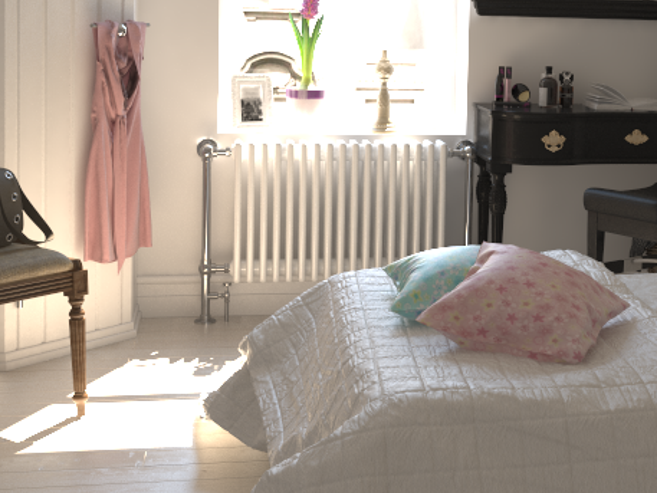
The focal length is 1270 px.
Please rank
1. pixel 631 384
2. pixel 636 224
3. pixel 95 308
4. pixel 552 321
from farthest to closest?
pixel 95 308 → pixel 636 224 → pixel 552 321 → pixel 631 384

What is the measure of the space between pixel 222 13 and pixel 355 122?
0.69m

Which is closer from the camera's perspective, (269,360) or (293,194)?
(269,360)

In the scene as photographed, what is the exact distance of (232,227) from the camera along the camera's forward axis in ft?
16.1

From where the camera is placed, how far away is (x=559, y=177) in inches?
196

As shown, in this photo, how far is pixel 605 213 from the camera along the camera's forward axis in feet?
13.8

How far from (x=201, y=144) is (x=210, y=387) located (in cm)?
112

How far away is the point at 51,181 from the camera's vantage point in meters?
4.31

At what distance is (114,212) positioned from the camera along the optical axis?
14.6 ft

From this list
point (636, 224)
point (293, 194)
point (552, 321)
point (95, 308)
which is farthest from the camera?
point (293, 194)

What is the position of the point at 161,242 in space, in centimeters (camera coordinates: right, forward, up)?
(-62, 491, 2)

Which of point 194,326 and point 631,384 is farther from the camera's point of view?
point 194,326

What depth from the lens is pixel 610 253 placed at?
16.6 ft

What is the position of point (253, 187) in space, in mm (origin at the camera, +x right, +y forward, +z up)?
(-271, 4733, 219)

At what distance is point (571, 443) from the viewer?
7.40 ft

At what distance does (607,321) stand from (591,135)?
1967mm

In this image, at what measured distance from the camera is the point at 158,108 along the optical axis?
4.81 m

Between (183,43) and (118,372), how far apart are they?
1.27 metres

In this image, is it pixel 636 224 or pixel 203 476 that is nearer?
pixel 203 476

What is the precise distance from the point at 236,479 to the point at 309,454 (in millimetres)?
1111

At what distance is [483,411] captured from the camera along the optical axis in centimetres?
228

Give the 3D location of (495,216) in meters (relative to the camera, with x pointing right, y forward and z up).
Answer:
(0.61, 4.66, 0.11)

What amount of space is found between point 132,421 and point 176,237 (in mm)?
1250
